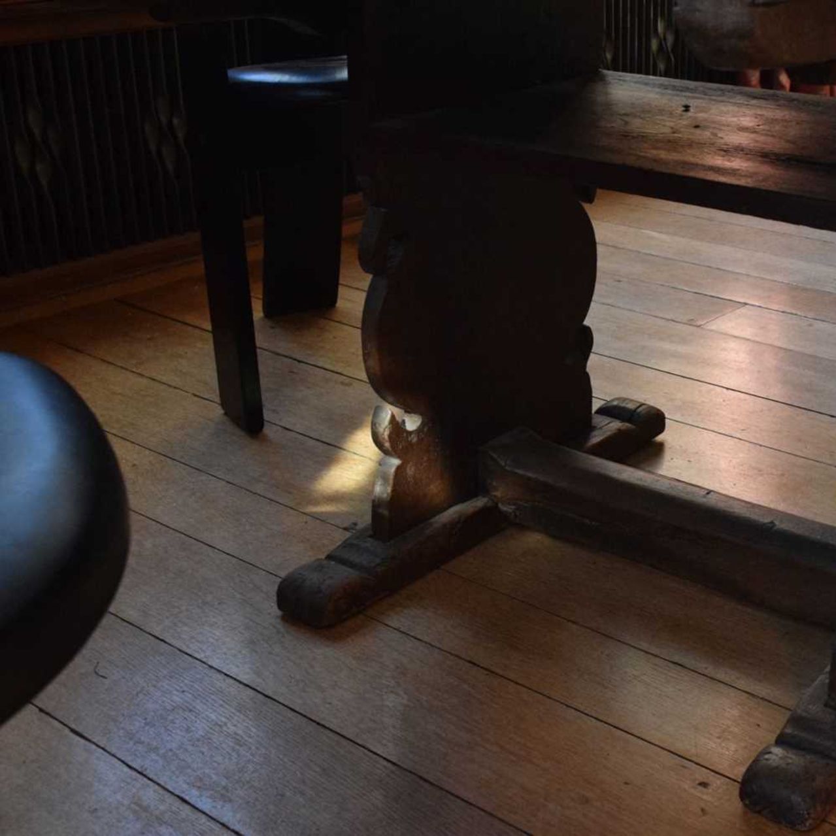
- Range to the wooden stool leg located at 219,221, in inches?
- Depth: 103.7 in.
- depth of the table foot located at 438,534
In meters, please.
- 2.344 m.
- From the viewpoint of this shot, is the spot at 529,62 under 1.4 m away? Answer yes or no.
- No.
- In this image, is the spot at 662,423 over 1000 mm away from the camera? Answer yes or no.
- Yes.
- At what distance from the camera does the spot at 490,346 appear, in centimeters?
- I'd say 241.4 cm.
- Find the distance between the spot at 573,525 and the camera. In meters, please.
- 2.363 m, roughly.
